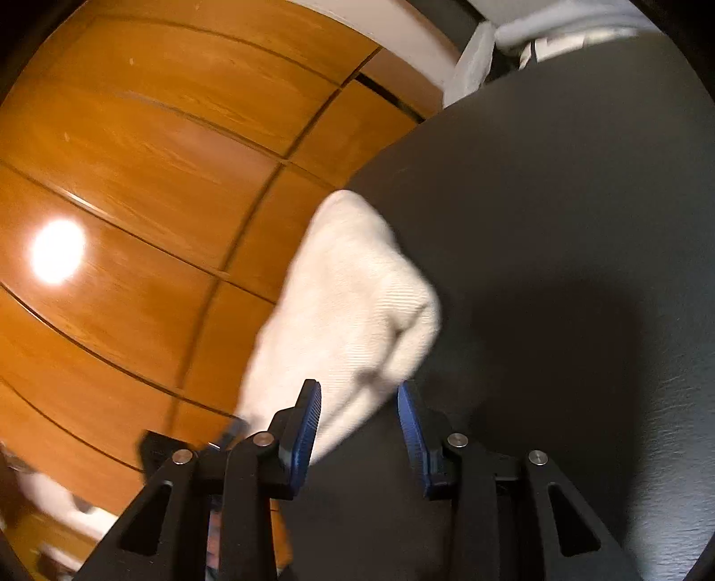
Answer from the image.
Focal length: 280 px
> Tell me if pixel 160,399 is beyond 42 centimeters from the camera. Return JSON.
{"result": true}
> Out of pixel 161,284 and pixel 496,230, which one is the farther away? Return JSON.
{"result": "pixel 161,284"}
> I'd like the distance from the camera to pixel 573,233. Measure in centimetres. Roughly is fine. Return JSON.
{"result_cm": 10}
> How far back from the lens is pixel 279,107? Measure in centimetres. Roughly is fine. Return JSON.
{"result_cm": 62}
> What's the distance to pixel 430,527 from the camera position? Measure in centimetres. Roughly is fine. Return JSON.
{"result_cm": 9}
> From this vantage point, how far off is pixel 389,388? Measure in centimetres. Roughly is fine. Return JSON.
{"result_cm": 16}
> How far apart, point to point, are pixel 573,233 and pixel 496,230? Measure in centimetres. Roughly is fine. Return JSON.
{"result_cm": 5}
